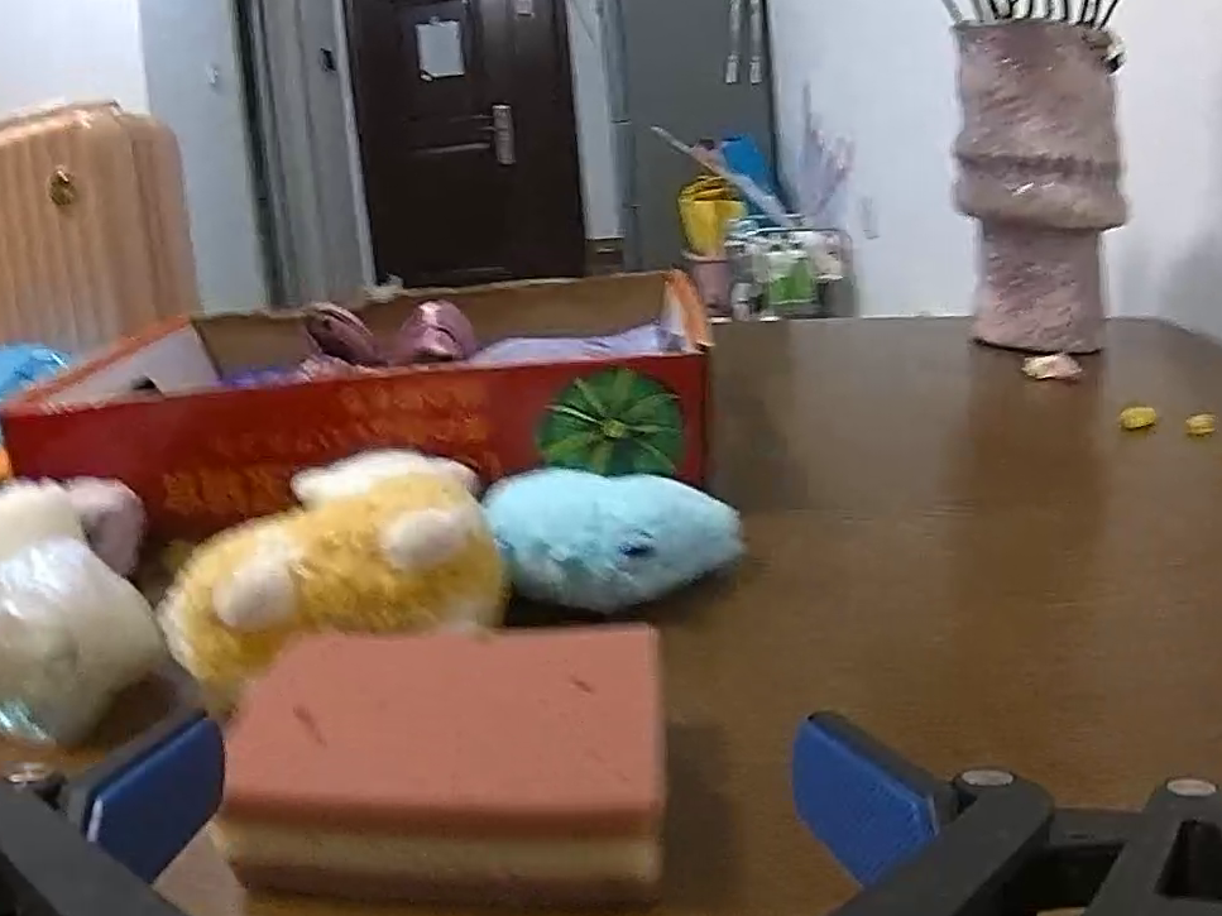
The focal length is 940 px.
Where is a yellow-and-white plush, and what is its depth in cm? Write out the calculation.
Position in the image: (386, 543)
Endpoints: (162, 625), (486, 521)
Size in pixels = sqrt((486 - 162)^2 + (625 - 521)^2) = 340 px
Real size ≈ 10.4 cm
Depth = focal length * real size / size in pixels = 940 * 10.4 / 340 = 28.8 cm
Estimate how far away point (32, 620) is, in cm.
25.3
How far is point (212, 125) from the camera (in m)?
3.189
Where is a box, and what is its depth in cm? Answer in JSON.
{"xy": [147, 417], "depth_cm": 39.0}
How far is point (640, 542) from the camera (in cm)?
29.6
